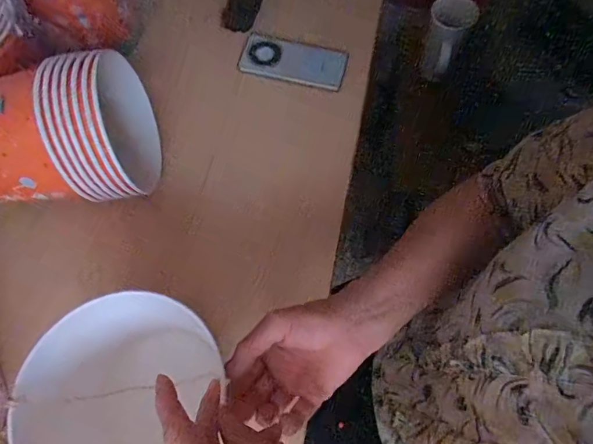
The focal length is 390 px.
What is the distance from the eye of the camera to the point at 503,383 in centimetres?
27.5

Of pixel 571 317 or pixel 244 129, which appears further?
pixel 244 129

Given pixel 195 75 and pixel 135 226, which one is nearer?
pixel 135 226

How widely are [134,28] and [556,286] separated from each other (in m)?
0.608

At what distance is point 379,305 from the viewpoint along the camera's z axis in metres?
0.355

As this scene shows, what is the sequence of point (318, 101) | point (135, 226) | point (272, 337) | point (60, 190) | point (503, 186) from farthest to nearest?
point (318, 101) → point (135, 226) → point (60, 190) → point (503, 186) → point (272, 337)

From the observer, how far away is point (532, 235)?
0.285 meters

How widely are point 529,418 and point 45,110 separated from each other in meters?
0.491

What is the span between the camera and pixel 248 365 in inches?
13.36

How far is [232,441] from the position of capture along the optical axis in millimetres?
282

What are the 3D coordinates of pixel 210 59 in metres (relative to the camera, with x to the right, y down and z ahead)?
(-0.144, -0.272, 0.651)

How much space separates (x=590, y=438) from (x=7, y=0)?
0.654 metres

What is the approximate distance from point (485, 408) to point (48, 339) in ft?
1.143

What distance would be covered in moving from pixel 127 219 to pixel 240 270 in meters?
0.187

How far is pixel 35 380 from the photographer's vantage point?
12.53 inches

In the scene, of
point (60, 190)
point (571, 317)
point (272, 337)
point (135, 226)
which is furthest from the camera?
point (135, 226)

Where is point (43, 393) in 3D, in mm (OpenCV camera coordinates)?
(-214, 145, 328)

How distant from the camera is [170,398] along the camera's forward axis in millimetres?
283

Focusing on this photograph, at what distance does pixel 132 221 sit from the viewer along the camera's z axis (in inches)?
22.21

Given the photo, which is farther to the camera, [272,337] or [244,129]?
[244,129]

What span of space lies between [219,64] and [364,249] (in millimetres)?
405

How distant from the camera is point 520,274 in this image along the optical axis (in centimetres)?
28.2

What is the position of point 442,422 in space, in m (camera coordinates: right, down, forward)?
(0.132, 0.181, 0.351)
